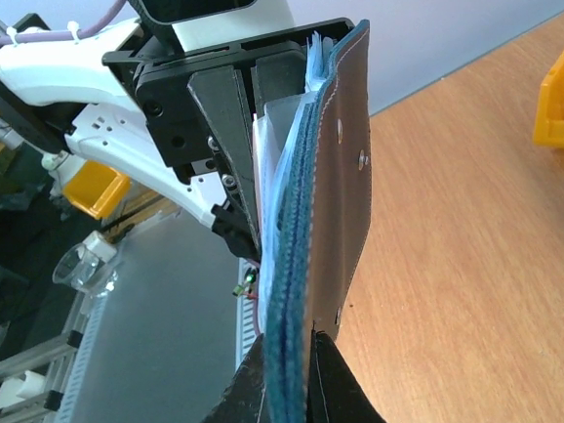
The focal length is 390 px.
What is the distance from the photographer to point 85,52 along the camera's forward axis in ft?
1.022

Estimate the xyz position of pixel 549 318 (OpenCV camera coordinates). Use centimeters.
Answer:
(24.4, 9.8, 33.9)

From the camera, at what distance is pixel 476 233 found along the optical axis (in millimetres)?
429

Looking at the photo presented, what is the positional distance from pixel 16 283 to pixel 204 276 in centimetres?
348.7

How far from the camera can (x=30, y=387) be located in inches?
27.82

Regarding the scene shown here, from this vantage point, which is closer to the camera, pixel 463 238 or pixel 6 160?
pixel 463 238

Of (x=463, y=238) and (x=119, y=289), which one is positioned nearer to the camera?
(x=463, y=238)

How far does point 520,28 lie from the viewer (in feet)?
2.154

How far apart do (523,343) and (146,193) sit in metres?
0.882

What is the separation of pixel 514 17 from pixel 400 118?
0.271 meters

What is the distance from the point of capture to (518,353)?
1.103 feet

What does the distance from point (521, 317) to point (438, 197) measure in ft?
0.594

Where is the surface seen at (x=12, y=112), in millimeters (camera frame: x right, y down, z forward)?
(-284, -104, 409)

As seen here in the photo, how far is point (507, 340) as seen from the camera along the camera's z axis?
34.8 centimetres

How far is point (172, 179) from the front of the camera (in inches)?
17.84

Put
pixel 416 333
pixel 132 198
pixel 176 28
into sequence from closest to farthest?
pixel 176 28 < pixel 416 333 < pixel 132 198

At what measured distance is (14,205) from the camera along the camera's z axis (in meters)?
4.638

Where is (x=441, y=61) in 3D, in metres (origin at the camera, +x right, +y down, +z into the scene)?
(0.291, -0.274, 0.692)

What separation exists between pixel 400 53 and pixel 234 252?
18.35 inches

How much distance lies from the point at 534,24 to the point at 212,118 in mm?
748

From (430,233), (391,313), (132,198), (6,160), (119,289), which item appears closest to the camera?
(391,313)

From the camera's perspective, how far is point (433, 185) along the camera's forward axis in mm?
506

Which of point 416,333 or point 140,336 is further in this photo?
point 140,336
